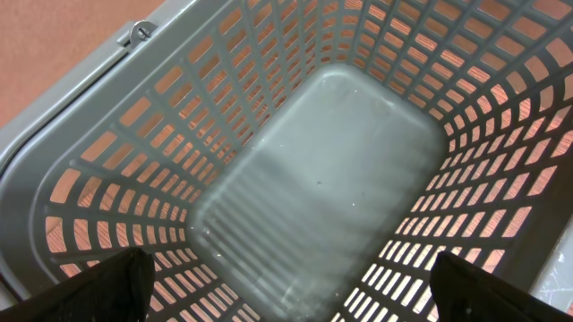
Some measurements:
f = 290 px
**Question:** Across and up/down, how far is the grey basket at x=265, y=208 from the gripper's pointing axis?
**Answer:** left: 28 mm / down: 136 mm

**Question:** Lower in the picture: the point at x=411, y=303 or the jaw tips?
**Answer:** the point at x=411, y=303

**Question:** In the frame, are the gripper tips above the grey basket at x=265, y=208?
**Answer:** no

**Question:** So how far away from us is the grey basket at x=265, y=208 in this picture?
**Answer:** 355 mm

